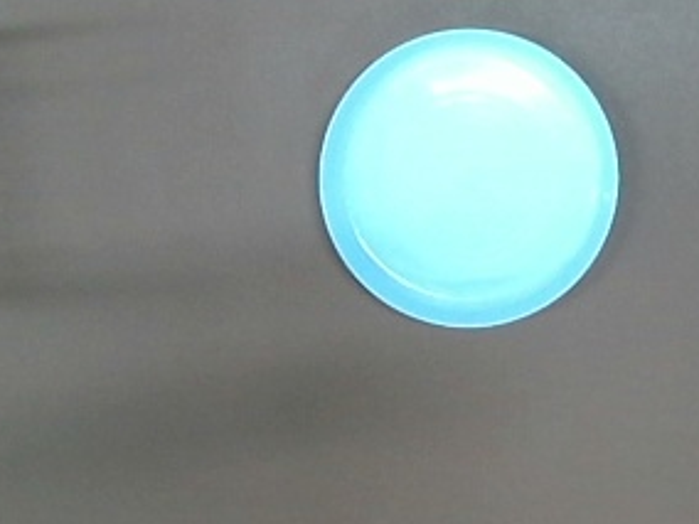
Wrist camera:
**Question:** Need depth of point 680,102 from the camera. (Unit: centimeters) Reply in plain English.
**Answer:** The range from the camera to point 680,102 is 57.7 centimeters.

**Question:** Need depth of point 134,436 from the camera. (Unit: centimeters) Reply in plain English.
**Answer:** The range from the camera to point 134,436 is 65.0 centimeters.

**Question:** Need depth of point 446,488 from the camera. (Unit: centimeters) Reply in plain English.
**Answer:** The range from the camera to point 446,488 is 63.3 centimeters.

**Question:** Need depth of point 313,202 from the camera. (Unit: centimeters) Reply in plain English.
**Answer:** The range from the camera to point 313,202 is 61.2 centimeters.

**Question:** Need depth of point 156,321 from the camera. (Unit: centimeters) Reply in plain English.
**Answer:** The range from the camera to point 156,321 is 63.6 centimeters.

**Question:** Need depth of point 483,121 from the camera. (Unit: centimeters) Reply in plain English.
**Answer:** The range from the camera to point 483,121 is 59.2 centimeters.

